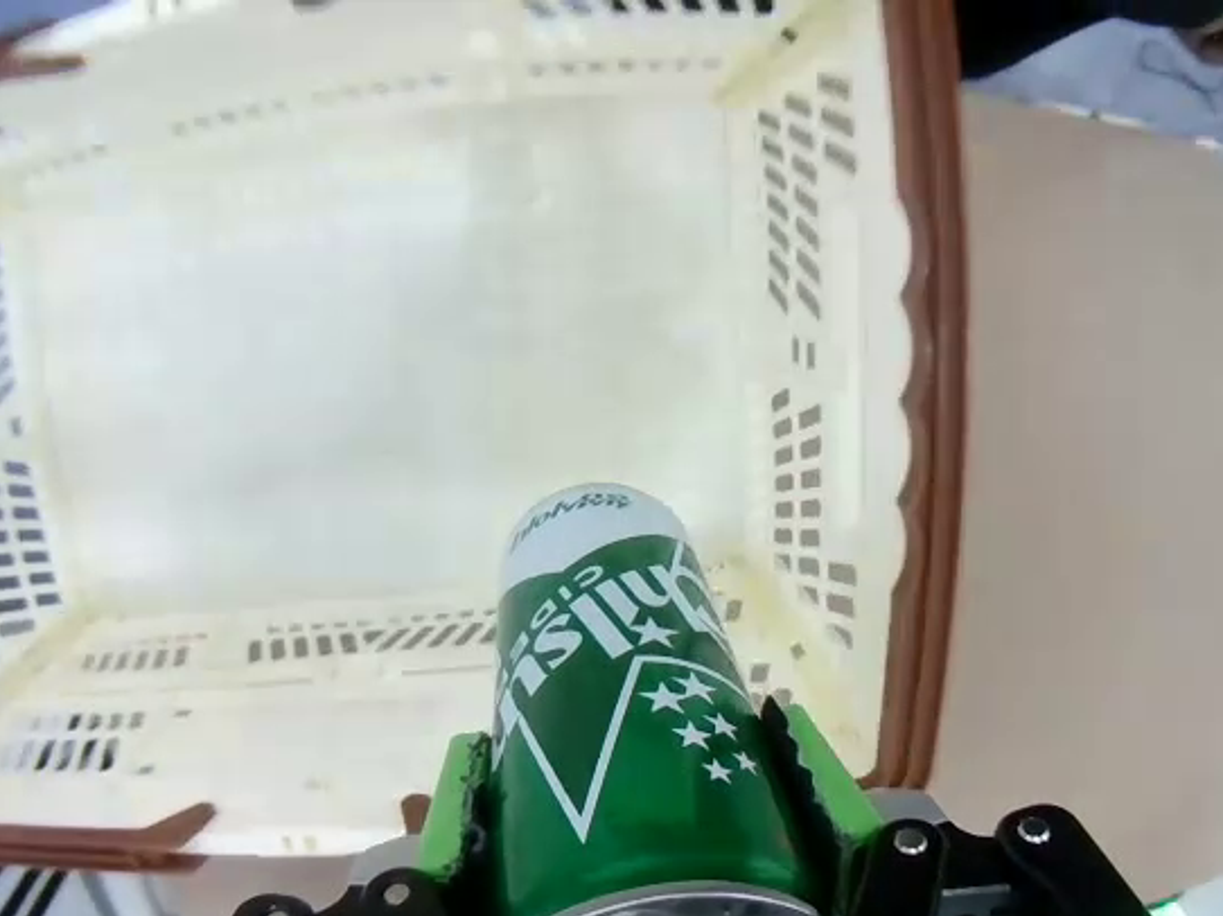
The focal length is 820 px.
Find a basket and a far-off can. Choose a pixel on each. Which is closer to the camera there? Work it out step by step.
Basket: at (262, 298), depth ≈ 35.5 cm
Far-off can: at (653, 881), depth ≈ 9.7 cm
Comparison: 9.7 < 35.5
Closer to the camera: far-off can
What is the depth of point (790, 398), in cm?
30.7
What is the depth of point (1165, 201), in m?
0.367
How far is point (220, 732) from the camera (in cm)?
28.9
